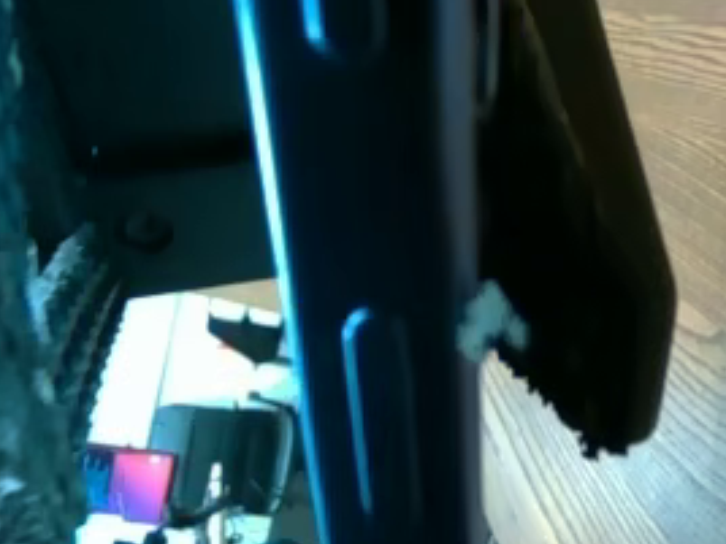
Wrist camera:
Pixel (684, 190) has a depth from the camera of 0.540m.
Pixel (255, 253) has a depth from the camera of 0.134m.
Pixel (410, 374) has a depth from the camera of 0.051m.
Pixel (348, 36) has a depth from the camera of 0.045m.
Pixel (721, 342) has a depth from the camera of 0.465m.
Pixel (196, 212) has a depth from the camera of 0.129m.
